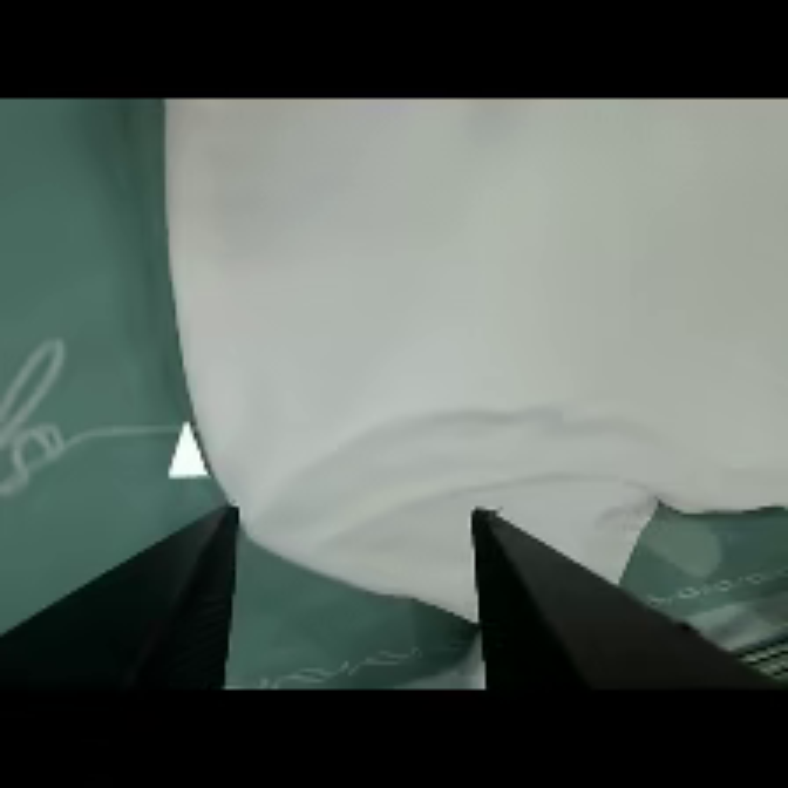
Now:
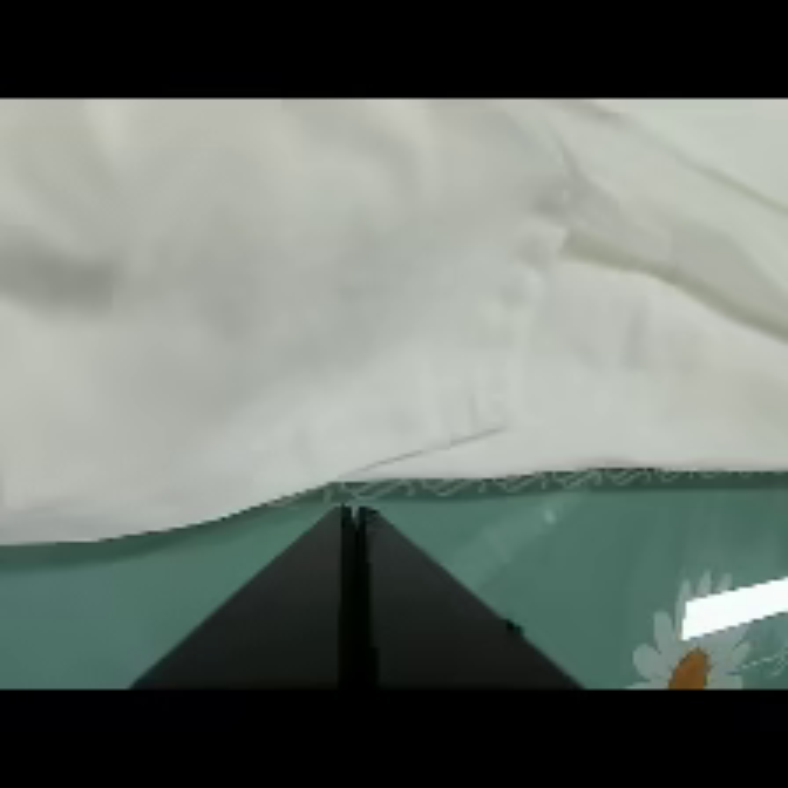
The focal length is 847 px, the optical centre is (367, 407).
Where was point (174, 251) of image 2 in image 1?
out of view
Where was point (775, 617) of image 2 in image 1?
out of view
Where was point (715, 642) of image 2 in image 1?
out of view
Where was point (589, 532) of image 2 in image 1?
out of view
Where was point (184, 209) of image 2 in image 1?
out of view
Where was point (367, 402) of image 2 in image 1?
out of view
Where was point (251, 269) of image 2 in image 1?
out of view
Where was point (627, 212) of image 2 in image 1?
out of view
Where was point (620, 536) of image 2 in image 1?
out of view
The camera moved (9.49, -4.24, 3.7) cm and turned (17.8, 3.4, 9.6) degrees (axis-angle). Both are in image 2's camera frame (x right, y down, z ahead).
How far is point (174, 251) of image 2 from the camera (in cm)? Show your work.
In image 1: out of view, so can't triangulate
Estimated depth ≈ 22.3 cm
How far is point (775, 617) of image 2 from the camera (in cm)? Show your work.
In image 1: out of view, so can't triangulate
Estimated depth ≈ 47.3 cm
